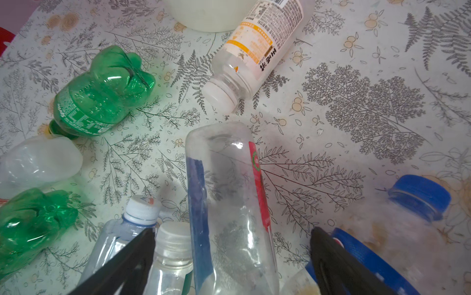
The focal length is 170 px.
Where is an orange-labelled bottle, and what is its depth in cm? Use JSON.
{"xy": [257, 46], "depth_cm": 15.9}
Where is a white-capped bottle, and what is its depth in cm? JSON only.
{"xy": [173, 237], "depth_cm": 14.5}
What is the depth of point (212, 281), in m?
0.115
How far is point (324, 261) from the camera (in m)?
0.081
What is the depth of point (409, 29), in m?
0.190
